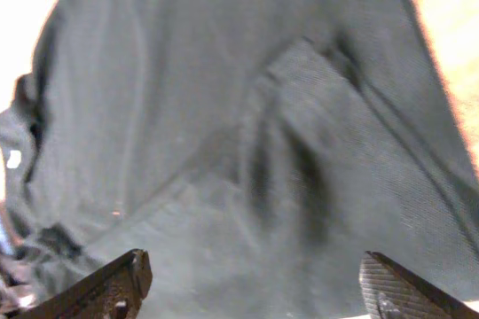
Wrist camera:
Across and up/down, how far is the black fabric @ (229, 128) from where the TCP is pointing? Use millimetres. A rough figure will do. Digits only. Use signs: + is right and up. Answer: (-17, 12)
Need depth of the black fabric from the camera. Use millimetres. A rough figure will do. Digits only. Answer: 186
